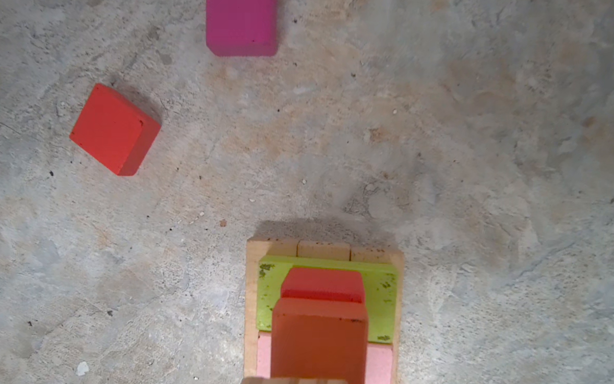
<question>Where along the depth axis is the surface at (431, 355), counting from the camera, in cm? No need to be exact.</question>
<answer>Depth: 17 centimeters.</answer>
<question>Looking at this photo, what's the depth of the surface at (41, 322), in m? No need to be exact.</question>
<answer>0.19 meters or so.</answer>
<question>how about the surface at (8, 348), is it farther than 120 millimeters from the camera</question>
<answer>Yes</answer>
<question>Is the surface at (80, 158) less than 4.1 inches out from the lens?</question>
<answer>No</answer>
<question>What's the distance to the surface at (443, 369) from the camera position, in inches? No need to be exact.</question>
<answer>It's roughly 7 inches from the lens.</answer>
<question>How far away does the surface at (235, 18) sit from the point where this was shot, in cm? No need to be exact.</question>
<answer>I'd estimate 16 centimeters.</answer>
